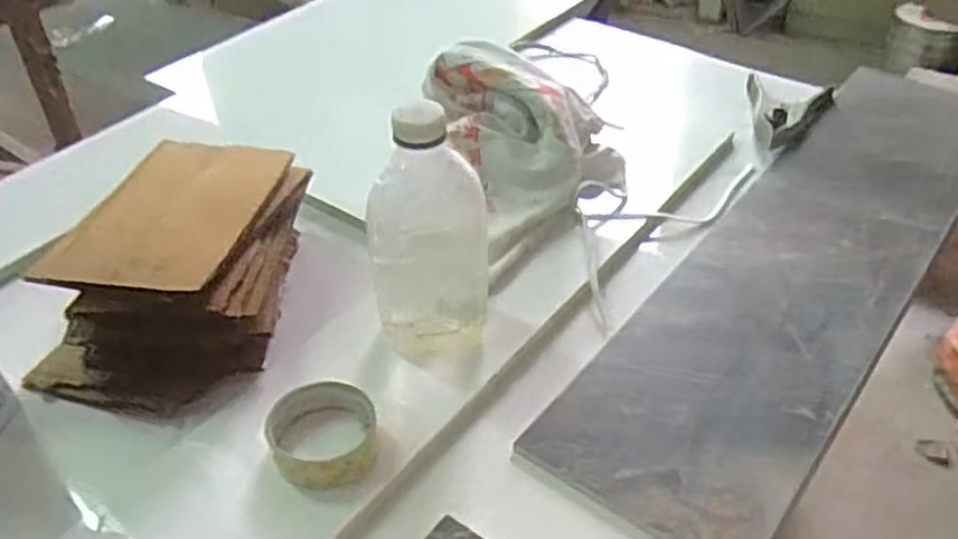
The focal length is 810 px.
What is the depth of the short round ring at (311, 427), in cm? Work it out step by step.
Opposite edges: (263, 433), (376, 433)
Actual span: about 8.9 cm
Apparent span = 376 - 263 = 113 px
Distance = focal length * actual span / apparent span = 810 * 8.9 / 113 = 63.8 cm
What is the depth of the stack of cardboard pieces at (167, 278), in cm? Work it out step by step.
Opposite edges: (23, 277), (287, 277)
Actual span: about 24.3 cm
Apparent span = 287 - 23 = 264 px
Distance = focal length * actual span / apparent span = 810 * 24.3 / 264 = 74.6 cm
